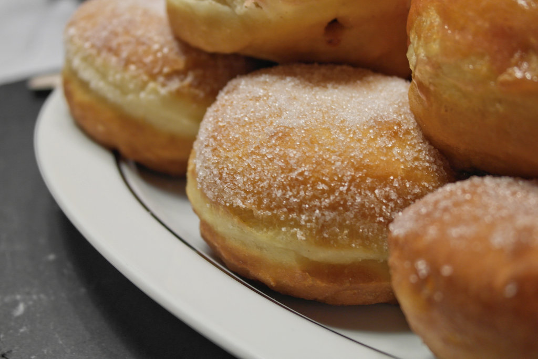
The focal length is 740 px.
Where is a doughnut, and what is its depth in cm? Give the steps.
Pixel: (309, 177)
Opposite edges: (234, 270), (393, 76)
Apparent size = sqrt((393 - 234)^2 + (270 - 76)^2) = 251 px
True size: about 7.8 cm
Depth = focal length * true size / apparent size = 740 * 7.8 / 251 = 23.0 cm
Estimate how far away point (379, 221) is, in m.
0.220
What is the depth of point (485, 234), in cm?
18.6
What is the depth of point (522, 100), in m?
0.199
